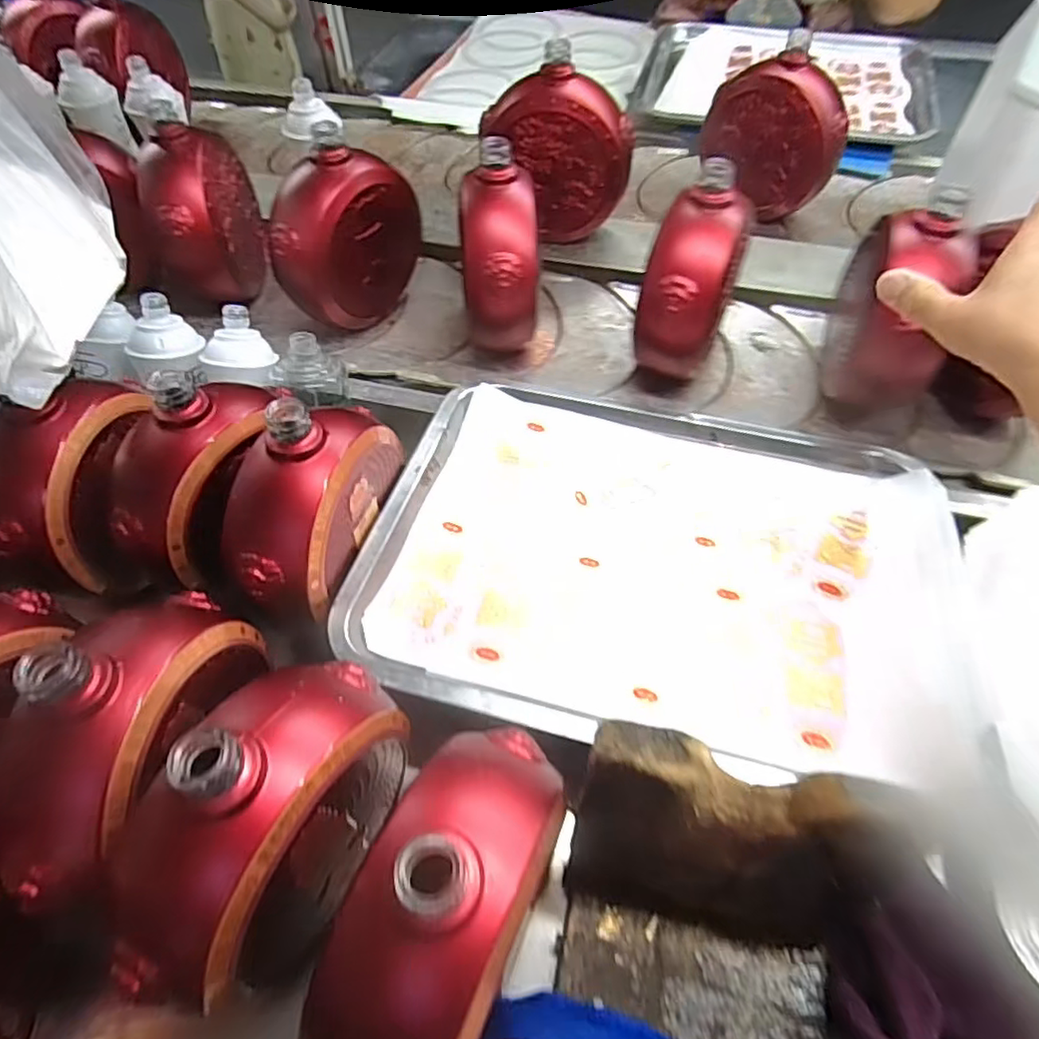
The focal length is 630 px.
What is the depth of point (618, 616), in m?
0.374
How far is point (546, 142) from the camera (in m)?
0.564
